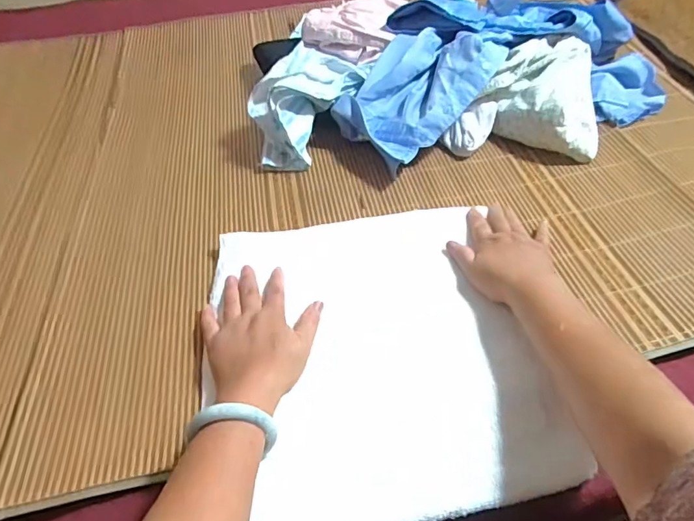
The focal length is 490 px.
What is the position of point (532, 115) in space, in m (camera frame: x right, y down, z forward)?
(0.273, -0.212, 0.708)

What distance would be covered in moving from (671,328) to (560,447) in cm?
18.7

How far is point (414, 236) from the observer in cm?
63.4

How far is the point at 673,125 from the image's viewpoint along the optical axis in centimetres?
75.4

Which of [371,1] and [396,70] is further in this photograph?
[371,1]

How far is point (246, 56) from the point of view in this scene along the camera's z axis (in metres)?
1.012

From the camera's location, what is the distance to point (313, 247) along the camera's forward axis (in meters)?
0.638

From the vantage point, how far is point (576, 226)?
620mm

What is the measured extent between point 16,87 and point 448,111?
0.820 metres

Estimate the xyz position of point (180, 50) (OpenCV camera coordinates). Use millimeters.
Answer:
(-342, -431, 1034)

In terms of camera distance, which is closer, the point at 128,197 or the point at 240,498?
the point at 240,498

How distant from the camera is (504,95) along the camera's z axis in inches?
30.01

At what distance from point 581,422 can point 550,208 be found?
1.160ft

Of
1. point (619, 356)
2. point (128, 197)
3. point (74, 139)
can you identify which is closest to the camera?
point (619, 356)

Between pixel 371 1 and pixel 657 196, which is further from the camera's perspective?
pixel 371 1

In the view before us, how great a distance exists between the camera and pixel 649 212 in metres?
0.616

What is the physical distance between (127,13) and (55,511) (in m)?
1.096

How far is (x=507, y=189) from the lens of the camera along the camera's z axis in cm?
68.6

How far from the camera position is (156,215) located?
0.709 meters

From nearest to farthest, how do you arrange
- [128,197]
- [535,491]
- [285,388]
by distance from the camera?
[535,491], [285,388], [128,197]

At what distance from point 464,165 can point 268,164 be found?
291 mm

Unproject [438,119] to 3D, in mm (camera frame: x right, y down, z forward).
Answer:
(134, -205, 709)

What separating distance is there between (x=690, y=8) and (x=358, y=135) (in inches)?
26.82
